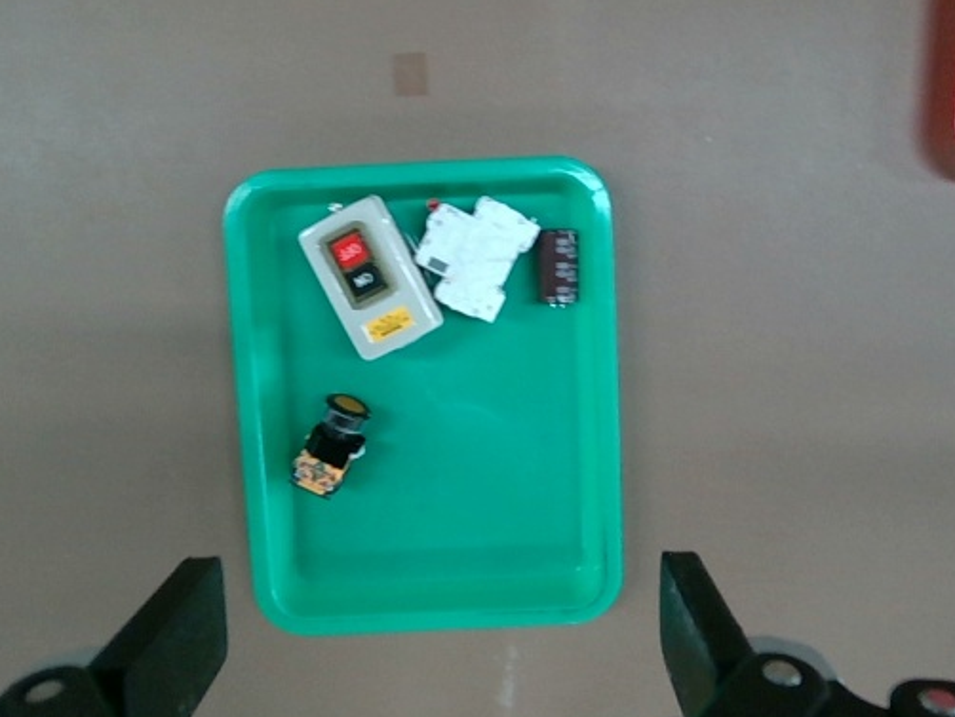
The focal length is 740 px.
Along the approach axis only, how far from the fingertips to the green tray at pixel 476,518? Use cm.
roughly 37.2 centimetres
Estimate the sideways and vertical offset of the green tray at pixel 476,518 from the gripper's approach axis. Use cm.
0.3 centimetres left, 14.1 centimetres down
